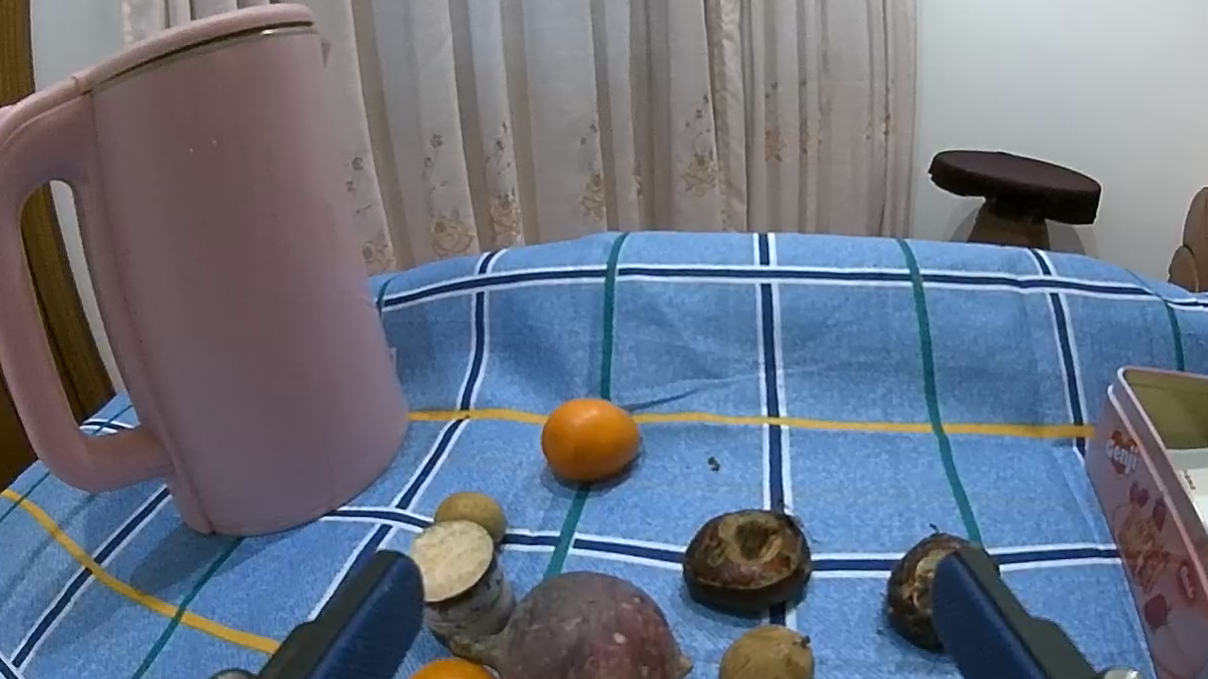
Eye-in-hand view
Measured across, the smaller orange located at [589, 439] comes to 4.1 centimeters.
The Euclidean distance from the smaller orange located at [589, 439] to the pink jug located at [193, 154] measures 19.3 centimeters.
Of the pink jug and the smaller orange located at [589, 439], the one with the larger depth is the smaller orange.
